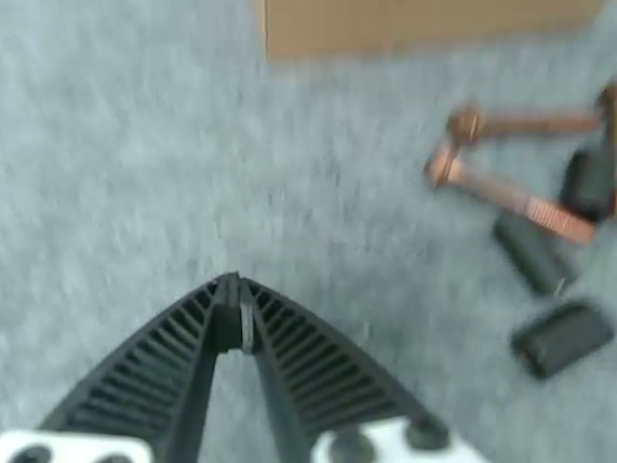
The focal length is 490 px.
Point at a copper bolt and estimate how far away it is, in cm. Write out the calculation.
Position in the image: (445, 169)
Opposite edges: (430, 159), (585, 243)
Size in pixels = sqrt((585 - 430)^2 + (243 - 159)^2) = 176 px
Real size ≈ 7.6 cm
Distance from the camera = focal length * real size / size in pixels = 490 * 7.6 / 176 = 21.2 cm
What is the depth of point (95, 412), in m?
0.081
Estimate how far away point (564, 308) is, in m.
0.190
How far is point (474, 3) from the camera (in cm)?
25.1
